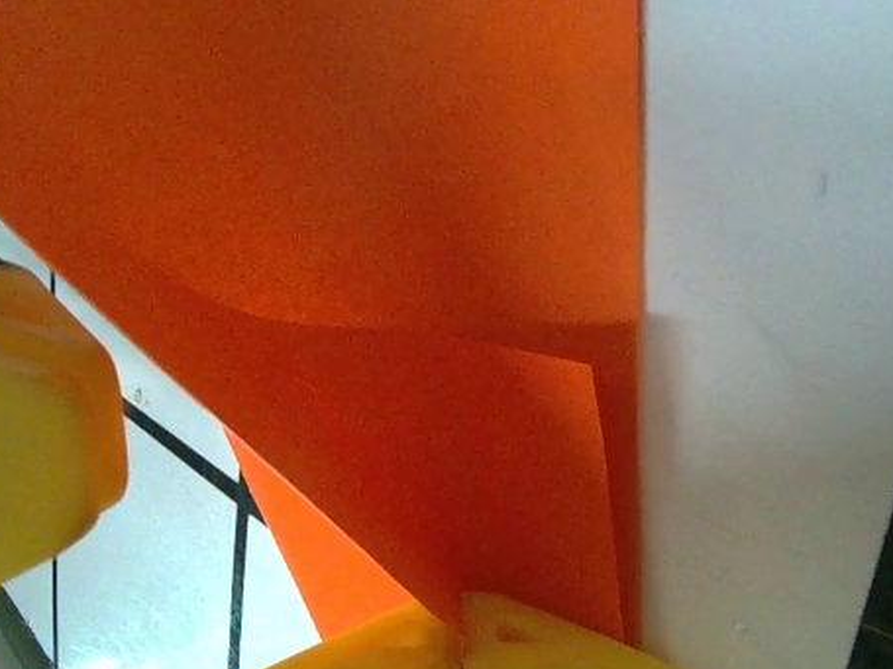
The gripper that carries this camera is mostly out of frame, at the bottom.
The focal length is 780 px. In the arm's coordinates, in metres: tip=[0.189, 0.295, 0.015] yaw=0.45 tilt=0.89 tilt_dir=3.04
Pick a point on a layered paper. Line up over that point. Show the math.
Layered paper: at (348, 167)
Where the gripper would land: (489, 625)
Offset right in the image ≈ -0.014 m
Offset up in the image ≈ 0.058 m
Image right, in the arm's axes = (cos(yaw), sin(yaw)) = (cos(0.45), sin(0.45)) = (0.900, 0.435)
Image up, in the arm's axes = (-sin(yaw), cos(yaw)) = (-0.435, 0.900)
Move = offset right · image right + offset up · image up = -0.014 · (0.900, 0.435) + 0.058 · (-0.435, 0.900) = (-0.038, 0.046) m
Goal = tip + move = (0.189, 0.295) + (-0.038, 0.046) = (0.151, 0.341) m
Distance to move = √((-0.038)² + 0.046²) = 0.060 m
Lined up before the move (within 0.02 m)? 0.060 ≥ 0.02, so no
